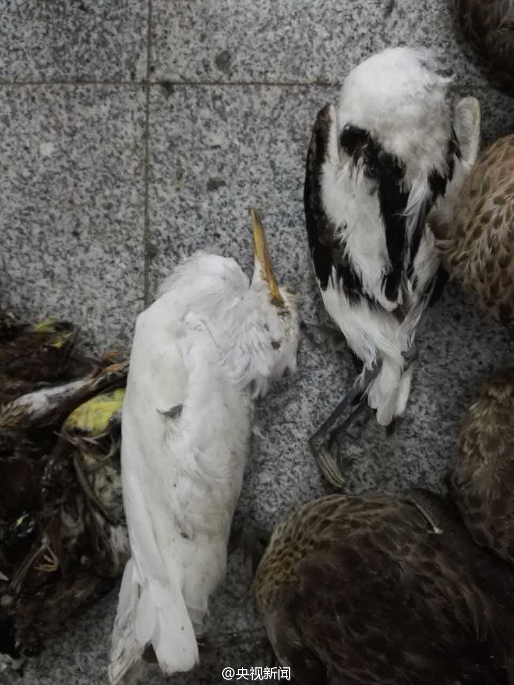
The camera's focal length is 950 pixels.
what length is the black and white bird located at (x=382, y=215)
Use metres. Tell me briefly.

close to 0.330 m

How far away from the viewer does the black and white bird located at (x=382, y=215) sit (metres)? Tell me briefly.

About 0.708 m.

